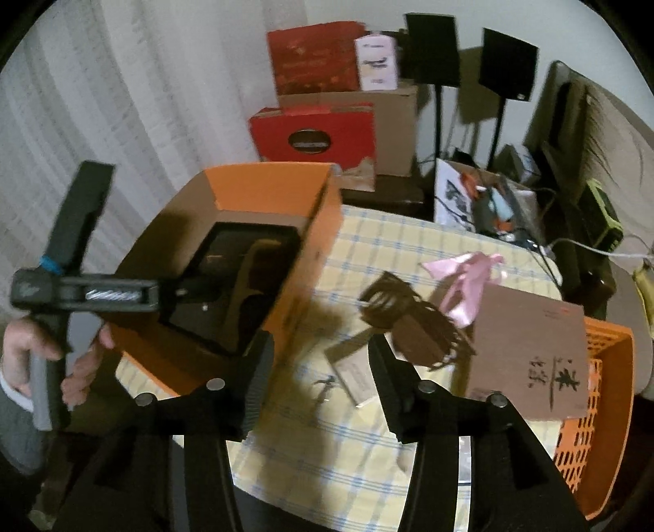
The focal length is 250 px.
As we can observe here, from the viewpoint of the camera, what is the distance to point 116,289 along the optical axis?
11.5 cm

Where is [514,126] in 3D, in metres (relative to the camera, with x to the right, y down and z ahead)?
(0.755, -0.565, 0.638)

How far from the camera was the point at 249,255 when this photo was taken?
31.6 cm

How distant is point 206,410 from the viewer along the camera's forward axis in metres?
0.062

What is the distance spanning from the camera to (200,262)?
0.334 meters

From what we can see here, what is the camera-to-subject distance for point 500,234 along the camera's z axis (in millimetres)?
498

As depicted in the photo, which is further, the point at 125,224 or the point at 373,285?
the point at 125,224

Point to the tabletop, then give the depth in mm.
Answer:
(368, 262), 312 mm

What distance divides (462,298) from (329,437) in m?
0.191

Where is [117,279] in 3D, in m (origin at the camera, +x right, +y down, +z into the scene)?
(-0.125, 0.005, 0.117)

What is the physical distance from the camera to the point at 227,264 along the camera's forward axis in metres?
0.322

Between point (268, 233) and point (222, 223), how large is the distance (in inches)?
3.24

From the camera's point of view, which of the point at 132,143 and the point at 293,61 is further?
the point at 293,61

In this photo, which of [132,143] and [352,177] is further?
[352,177]

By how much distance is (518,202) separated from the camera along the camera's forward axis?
504 millimetres

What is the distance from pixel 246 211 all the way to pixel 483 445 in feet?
1.408

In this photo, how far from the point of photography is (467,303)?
22.5 centimetres

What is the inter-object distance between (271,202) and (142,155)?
0.274 m
